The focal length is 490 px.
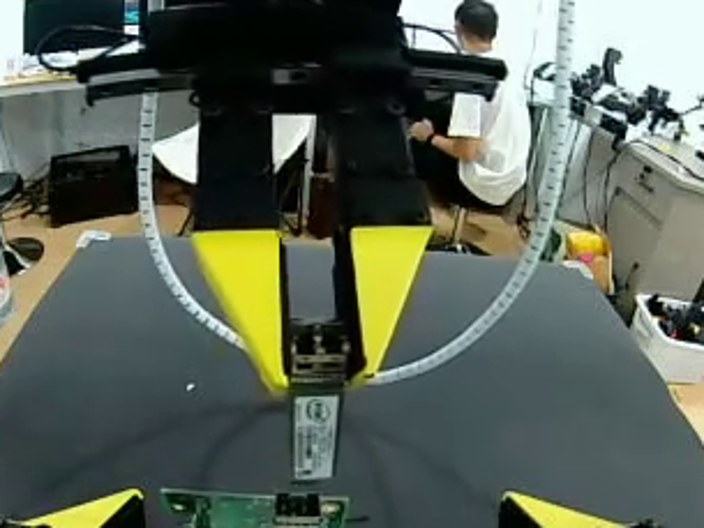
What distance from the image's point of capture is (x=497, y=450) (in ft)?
1.176

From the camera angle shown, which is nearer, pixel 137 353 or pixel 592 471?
pixel 592 471

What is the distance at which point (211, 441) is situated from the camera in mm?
333

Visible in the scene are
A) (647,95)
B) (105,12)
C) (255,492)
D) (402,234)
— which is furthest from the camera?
(105,12)

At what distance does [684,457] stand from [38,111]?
3.305 meters

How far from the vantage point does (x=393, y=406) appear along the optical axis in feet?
1.274

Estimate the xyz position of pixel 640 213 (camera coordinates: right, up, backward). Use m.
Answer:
(1.178, 0.238, -1.734)

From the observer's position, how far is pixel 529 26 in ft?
8.566

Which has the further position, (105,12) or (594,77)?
(105,12)

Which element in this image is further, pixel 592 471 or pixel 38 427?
pixel 592 471

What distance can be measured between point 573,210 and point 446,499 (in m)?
2.214

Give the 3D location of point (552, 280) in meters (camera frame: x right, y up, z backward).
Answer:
(0.268, -0.016, -0.611)

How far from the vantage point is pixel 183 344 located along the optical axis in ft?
1.383

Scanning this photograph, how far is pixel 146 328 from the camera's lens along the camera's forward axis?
1.421ft

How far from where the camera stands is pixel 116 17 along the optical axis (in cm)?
226.6

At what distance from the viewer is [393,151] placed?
0.494 ft

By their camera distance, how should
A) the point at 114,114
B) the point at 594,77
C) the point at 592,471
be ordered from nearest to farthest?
the point at 592,471, the point at 594,77, the point at 114,114

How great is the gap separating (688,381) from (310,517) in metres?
2.051

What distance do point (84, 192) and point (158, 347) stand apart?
220.7 centimetres

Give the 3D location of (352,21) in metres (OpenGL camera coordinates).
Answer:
(0.001, 0.080, -0.146)

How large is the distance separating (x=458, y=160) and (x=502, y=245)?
0.628 metres

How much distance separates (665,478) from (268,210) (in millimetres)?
422

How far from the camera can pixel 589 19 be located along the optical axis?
249.4 cm
